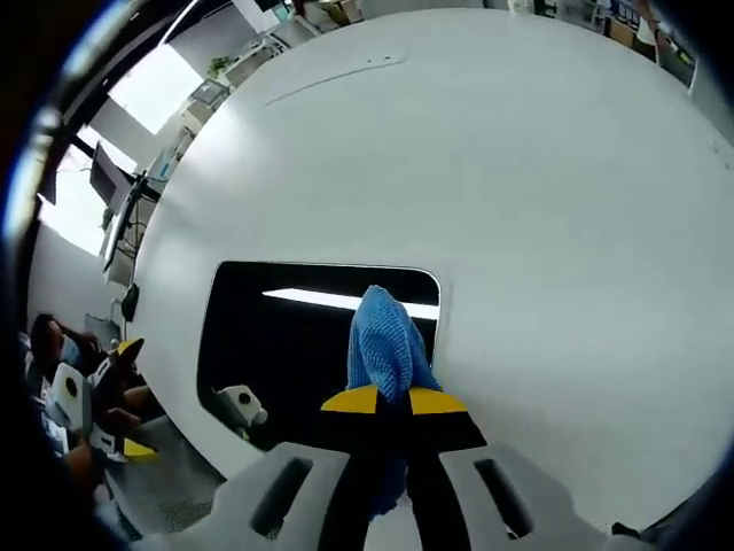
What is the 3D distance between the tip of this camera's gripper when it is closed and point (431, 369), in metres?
0.019

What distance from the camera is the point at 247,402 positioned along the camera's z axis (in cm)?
15.6

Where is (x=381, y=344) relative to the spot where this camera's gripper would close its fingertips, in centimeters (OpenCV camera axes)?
(-1.1, -2.7, -2.8)

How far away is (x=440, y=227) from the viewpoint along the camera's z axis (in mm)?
155

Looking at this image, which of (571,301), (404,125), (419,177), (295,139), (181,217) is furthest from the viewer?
(181,217)

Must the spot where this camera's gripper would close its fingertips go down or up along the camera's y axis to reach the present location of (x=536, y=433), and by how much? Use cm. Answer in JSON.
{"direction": "down", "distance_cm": 3.6}

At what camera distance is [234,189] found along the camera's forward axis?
0.258 meters

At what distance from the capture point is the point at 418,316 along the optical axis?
0.456 feet

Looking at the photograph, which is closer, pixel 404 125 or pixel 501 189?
pixel 501 189

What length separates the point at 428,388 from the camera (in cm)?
10.2

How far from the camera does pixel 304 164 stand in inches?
8.73

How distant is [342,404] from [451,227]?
12.5 centimetres

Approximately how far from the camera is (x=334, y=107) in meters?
0.248

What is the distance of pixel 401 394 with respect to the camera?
0.093m

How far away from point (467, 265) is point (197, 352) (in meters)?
0.274

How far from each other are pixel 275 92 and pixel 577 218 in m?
0.544

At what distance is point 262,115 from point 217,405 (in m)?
0.449

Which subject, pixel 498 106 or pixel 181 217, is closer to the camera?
pixel 498 106

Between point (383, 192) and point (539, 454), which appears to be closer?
point (539, 454)

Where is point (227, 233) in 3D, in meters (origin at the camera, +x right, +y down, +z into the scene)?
(-0.173, -0.051, 0.232)

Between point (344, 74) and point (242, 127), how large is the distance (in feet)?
0.710

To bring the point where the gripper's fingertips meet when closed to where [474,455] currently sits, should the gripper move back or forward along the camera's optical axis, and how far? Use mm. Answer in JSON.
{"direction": "back", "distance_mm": 73}

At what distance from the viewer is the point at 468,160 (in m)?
0.166

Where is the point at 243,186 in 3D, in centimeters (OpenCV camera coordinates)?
(-17.1, -11.5, 25.2)

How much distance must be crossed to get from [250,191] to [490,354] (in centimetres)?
28.6

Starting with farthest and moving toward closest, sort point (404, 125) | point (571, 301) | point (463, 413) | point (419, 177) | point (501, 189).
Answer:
point (404, 125) > point (419, 177) > point (501, 189) > point (571, 301) > point (463, 413)

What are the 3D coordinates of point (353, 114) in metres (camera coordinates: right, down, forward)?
(-0.030, -0.188, 0.229)
